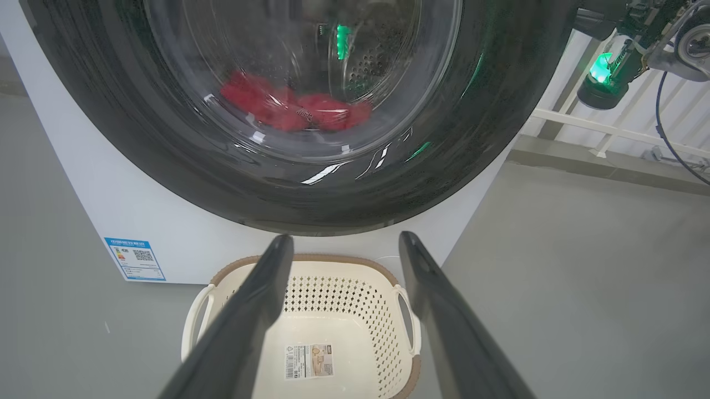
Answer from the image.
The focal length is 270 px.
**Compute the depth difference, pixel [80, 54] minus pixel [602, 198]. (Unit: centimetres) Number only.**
-95.5

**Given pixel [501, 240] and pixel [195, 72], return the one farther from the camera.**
pixel [501, 240]

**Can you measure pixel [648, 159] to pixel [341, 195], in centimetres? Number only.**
205.4

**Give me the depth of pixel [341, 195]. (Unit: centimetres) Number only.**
36.2

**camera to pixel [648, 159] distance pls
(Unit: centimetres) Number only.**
147.0

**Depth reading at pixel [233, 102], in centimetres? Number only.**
35.7

